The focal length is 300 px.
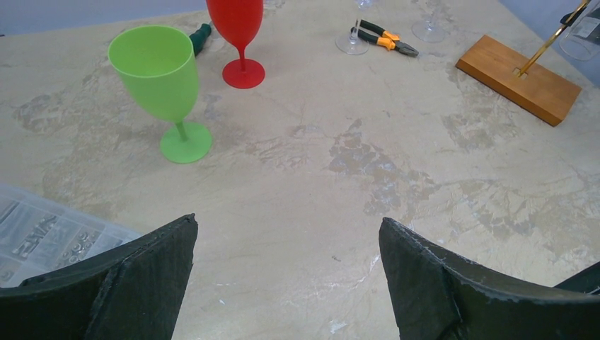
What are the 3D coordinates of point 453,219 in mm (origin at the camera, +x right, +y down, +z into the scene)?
(215, 68, 435)

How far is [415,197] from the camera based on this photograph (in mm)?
448

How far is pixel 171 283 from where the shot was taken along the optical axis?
115 millimetres

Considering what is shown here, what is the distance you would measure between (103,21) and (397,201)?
63.1cm

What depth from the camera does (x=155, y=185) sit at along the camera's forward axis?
416mm

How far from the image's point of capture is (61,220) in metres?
0.335

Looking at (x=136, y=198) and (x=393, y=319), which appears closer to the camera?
(x=393, y=319)

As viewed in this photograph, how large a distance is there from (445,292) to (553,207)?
0.517 metres

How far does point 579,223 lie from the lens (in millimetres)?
454

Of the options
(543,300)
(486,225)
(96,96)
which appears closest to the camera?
(543,300)

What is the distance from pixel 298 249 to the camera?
392mm

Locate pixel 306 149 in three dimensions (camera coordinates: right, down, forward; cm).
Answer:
(0.2, -3.5, 47.1)

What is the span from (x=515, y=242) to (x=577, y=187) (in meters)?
0.174

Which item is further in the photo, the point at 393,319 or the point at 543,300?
the point at 393,319

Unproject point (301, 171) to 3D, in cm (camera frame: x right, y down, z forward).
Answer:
(-0.4, -0.1, 45.0)

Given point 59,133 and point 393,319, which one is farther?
point 59,133

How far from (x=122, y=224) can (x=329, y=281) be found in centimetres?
27.1

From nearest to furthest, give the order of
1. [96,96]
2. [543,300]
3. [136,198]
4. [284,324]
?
[543,300] → [284,324] → [136,198] → [96,96]

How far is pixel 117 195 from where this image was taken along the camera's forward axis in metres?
0.403

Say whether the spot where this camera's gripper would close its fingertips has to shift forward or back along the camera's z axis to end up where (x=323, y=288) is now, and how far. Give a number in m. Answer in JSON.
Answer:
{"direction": "forward", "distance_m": 0.222}

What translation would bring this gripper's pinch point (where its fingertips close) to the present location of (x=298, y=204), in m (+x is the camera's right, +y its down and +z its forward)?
(0.000, 0.020, 0.275)

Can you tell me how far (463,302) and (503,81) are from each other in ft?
2.093

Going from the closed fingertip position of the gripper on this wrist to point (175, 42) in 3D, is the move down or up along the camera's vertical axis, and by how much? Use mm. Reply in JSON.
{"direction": "up", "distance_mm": 173}

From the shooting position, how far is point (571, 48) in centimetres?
69.1

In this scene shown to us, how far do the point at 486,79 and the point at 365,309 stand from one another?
493mm

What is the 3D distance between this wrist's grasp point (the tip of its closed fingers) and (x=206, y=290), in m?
0.260

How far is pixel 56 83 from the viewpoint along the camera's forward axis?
48.8cm
